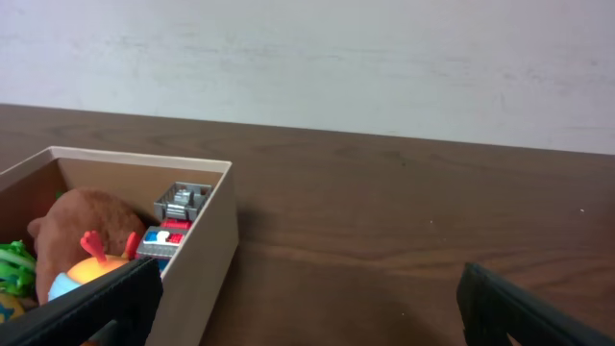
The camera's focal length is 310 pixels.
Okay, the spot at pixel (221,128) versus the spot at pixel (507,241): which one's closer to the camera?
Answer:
the spot at pixel (507,241)
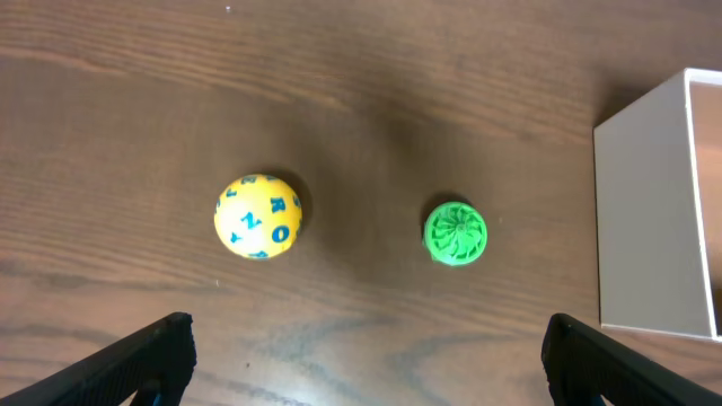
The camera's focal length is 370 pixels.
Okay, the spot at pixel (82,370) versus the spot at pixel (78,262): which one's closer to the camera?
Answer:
the spot at pixel (82,370)
